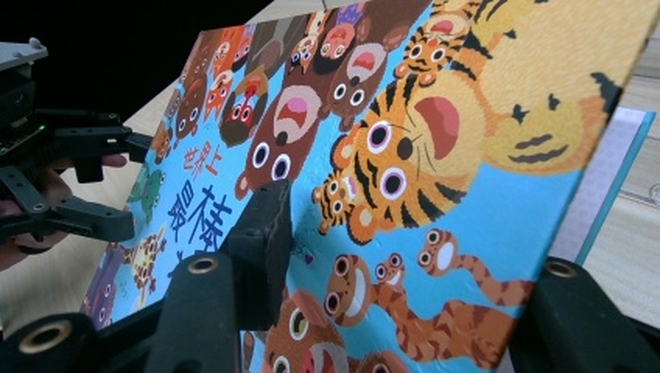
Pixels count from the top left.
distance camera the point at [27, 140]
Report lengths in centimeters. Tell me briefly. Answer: The point at [27, 140] lies at roughly 22.4 cm from the camera.
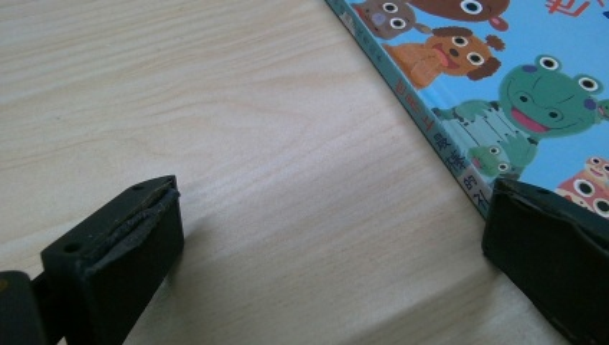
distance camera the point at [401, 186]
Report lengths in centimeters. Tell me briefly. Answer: The point at [401, 186] lies at roughly 11.1 cm from the camera.
